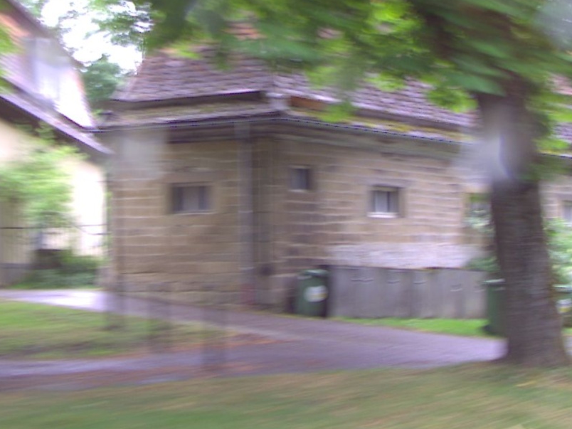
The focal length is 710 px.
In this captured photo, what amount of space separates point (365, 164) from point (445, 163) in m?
2.60

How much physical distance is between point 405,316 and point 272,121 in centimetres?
474

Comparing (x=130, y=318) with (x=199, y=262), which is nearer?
(x=130, y=318)

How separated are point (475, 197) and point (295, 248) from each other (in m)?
6.26

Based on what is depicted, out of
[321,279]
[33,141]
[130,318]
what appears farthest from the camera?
[33,141]

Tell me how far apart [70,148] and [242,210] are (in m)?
9.04

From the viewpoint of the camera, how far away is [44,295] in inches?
512

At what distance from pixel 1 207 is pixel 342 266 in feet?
27.4

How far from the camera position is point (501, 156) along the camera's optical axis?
8257 millimetres

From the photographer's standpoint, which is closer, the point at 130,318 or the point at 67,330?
the point at 67,330

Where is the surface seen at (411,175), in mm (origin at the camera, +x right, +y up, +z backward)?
(2865, 850, -16841)

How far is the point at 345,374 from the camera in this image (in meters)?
7.37

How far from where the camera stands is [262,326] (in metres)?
11.8

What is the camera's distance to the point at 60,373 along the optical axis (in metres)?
7.00

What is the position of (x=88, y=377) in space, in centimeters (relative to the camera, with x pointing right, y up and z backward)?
(-199, -158, -690)

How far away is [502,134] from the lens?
826cm

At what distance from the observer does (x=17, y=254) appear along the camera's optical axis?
1724 cm

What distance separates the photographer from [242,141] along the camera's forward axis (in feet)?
48.1

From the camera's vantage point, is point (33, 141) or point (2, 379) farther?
point (33, 141)

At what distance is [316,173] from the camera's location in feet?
49.9

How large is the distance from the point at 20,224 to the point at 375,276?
9073 mm

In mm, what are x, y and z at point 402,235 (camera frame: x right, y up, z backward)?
(2628, -483, -16546)

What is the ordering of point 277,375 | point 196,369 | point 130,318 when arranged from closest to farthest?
point 277,375 < point 196,369 < point 130,318
